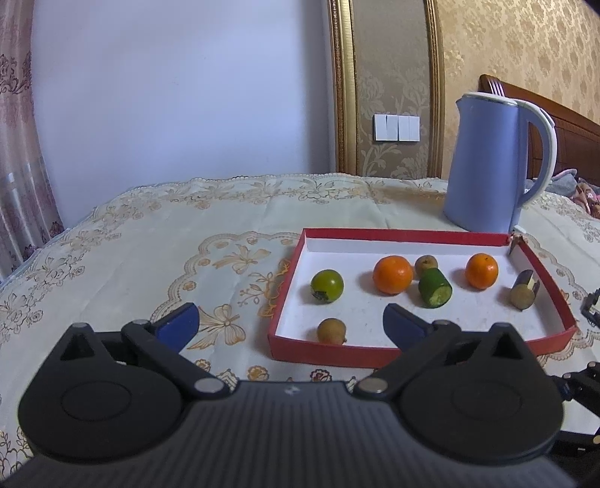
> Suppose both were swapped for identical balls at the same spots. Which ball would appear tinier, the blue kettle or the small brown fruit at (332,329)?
The blue kettle.
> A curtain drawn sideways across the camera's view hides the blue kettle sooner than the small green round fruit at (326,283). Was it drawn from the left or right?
Right.
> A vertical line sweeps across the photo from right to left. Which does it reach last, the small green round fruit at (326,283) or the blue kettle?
The small green round fruit.
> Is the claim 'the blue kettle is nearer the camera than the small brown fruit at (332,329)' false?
Yes.
